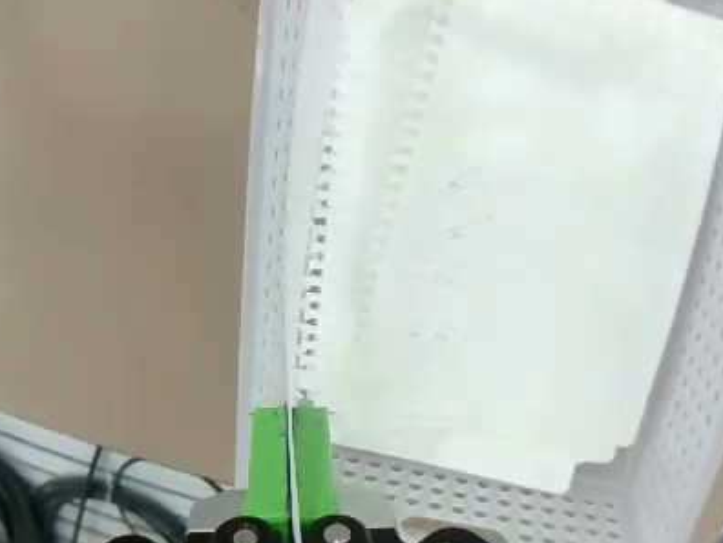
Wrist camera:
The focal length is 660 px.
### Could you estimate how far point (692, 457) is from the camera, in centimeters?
It's roughly 27 cm from the lens.

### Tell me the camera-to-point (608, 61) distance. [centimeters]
The depth is 28 cm.

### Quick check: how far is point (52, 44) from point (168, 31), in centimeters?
About 7 cm, straight-line.

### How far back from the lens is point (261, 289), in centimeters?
The camera is 27 cm from point (261, 289).

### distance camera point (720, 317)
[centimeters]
It's 26 cm away.

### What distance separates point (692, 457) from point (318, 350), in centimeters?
~19 cm

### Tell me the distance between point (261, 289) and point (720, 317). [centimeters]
Estimated: 20 cm.

